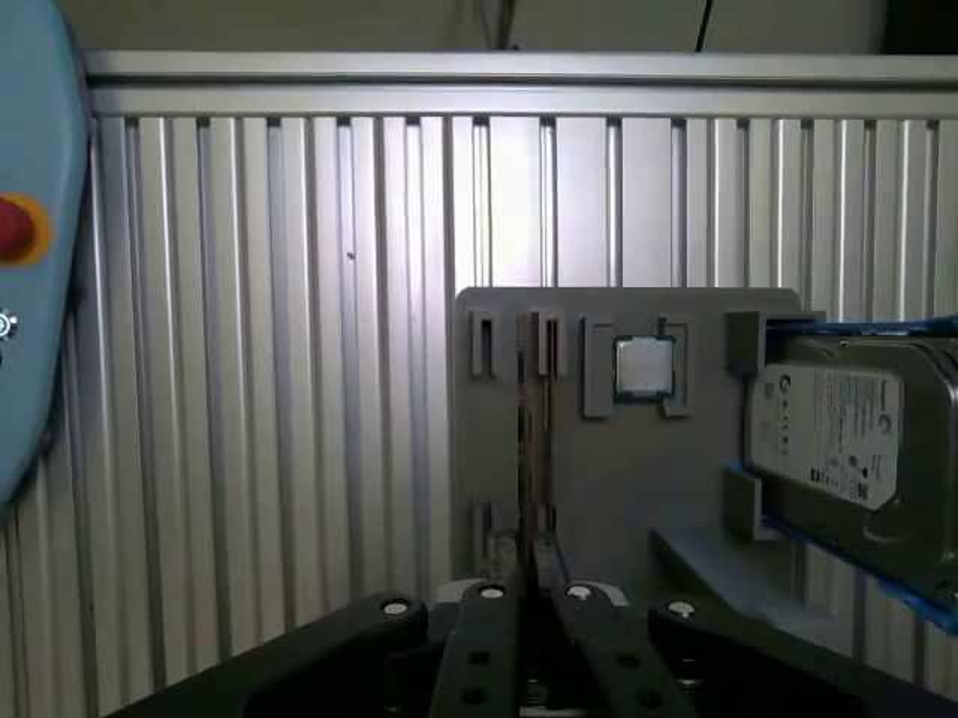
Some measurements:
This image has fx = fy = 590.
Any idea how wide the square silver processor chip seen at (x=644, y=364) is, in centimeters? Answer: 3.3 cm
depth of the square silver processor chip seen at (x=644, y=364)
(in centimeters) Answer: 33.4 cm
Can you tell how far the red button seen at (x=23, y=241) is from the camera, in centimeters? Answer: 29.3 cm
